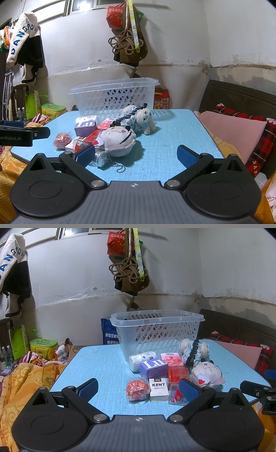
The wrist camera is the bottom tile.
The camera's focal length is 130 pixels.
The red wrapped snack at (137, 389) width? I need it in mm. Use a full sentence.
A grasp on the red wrapped snack at (137, 389) requires a jaw opening of about 45 mm.
